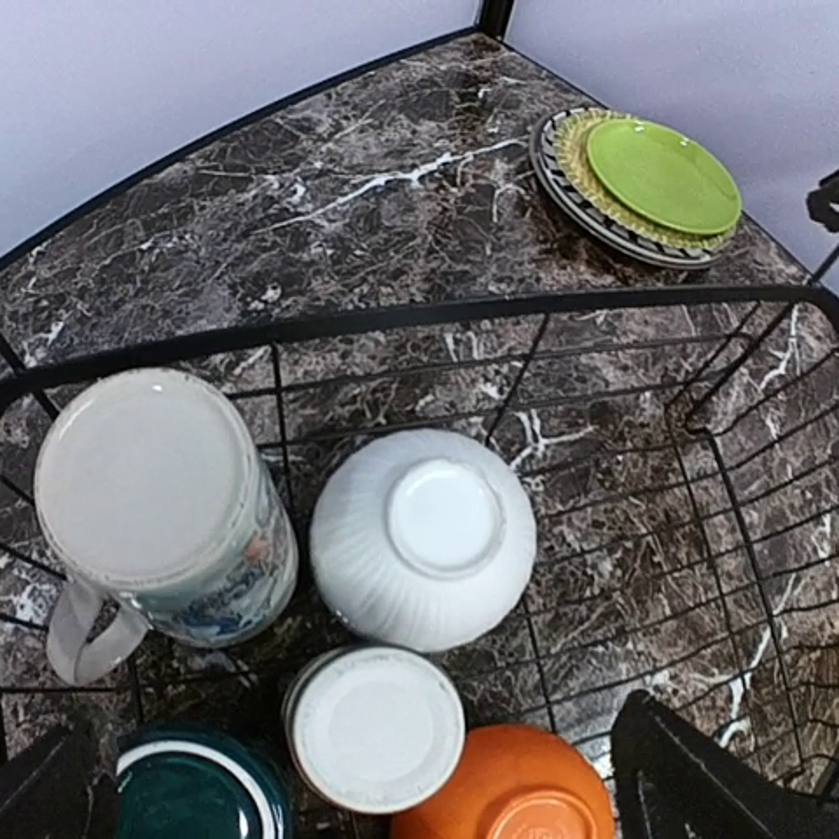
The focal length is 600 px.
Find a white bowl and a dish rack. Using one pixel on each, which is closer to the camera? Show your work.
White bowl: at (425, 539), depth ≈ 25.3 cm
Dish rack: at (385, 322), depth ≈ 22.8 cm
Comparison: 22.8 < 25.3
Answer: dish rack
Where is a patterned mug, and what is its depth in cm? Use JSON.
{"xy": [156, 507], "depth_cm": 17.5}
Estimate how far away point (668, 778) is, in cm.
7.0
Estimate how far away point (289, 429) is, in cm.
36.9
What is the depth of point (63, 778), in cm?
7.2
